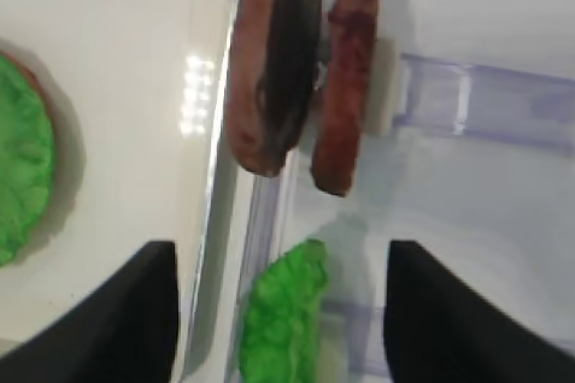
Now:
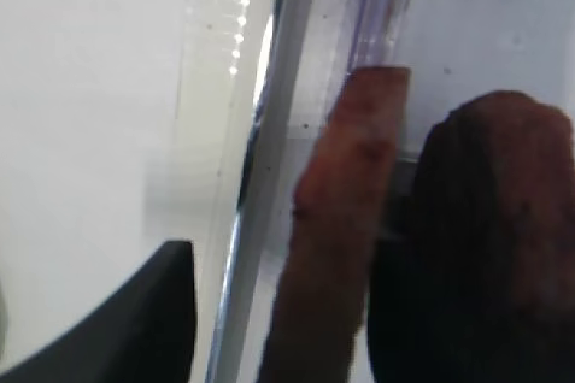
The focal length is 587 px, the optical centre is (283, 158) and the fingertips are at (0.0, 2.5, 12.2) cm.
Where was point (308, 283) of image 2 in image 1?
[244, 13]
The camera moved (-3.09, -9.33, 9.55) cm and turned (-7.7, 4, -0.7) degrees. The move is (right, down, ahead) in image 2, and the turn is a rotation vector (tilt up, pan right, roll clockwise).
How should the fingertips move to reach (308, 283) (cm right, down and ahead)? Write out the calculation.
Same point in image 1: (244, 13)
Lens distortion: small
Without the rotation = (244, 13) rotated by (7.7, -4, 0.7) degrees = (202, -76)
Disparity in y = -76 - 283 = -359 px
Pixels from centre = -76 - 158 = -234 px
Depth = (focal length · move down - pixels from centre · move ahead) / disparity = (587 · (-9.33) - (-234) · 9.55) / (-359) = (-5476.71 - (-2234.7)) / (-359) = -3242.01 / (-359) = 9.0 cm
Right of the camera = (x - centre x) · depth / focal length = (308 - 283) · 9.0 / 587 = 0.4 cm
Down from the camera = (y - centre y) · depth / focal length = (283 - 158) · 9.0 / 587 = 1.9 cm
From the fingertips = (right, down, depth) - fingertips = (0.4, 1.9, 9.0) - (0.0, 2.5, 12.2) = (0.4, -0.6, -3.2) cm
Between the fingers? maybe
